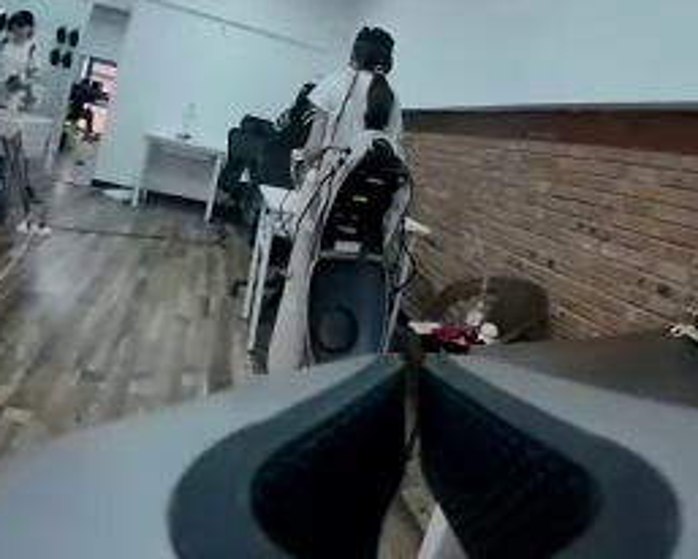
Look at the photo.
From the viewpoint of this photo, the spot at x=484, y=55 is 183 centimetres away.
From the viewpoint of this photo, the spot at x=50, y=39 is 437 centimetres away.
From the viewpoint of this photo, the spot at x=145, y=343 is 190 centimetres away.
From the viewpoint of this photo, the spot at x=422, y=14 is 248 centimetres away.
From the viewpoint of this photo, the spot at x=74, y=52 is 452 centimetres away.
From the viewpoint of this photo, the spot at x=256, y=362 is 201 centimetres away.
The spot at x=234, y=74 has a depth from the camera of 401 centimetres.
